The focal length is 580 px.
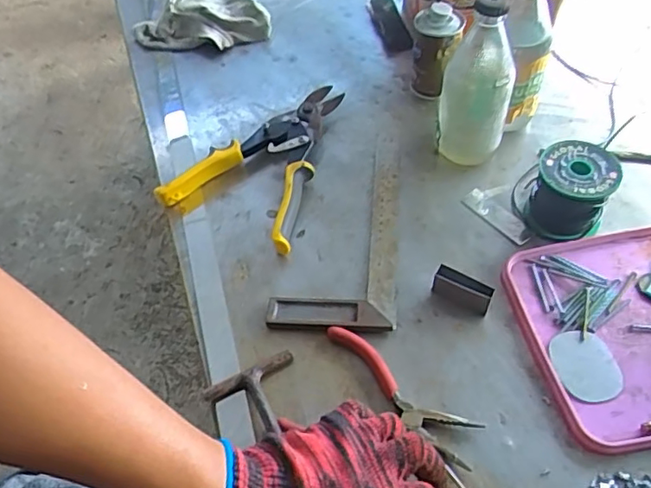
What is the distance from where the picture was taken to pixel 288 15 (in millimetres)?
823

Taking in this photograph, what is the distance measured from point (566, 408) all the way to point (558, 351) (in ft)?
0.157

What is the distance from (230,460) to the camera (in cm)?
37.6

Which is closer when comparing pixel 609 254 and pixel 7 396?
pixel 7 396

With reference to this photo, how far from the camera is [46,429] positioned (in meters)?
0.299

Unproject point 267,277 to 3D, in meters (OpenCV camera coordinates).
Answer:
(-0.055, 0.032, 0.547)

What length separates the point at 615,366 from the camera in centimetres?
46.7

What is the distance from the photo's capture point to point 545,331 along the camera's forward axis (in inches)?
19.26

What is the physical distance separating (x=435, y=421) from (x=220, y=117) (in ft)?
1.417

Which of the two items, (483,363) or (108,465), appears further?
(483,363)

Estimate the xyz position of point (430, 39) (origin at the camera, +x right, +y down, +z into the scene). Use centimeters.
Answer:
(12.0, -23.3, 65.6)

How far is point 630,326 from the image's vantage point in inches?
19.28

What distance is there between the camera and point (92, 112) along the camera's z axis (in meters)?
1.947

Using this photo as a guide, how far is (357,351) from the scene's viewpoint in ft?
1.596

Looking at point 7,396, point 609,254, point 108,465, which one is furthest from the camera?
point 609,254

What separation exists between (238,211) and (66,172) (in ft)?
4.448

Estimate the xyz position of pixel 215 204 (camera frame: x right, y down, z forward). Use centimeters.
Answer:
(-11.5, -4.2, 60.4)

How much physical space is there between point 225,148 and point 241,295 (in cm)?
18.2

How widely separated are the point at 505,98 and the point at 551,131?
0.440ft

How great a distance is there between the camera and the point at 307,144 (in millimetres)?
631

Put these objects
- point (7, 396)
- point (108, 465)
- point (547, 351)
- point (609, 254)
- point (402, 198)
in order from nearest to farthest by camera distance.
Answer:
point (7, 396)
point (108, 465)
point (547, 351)
point (609, 254)
point (402, 198)

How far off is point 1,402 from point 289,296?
0.273 meters
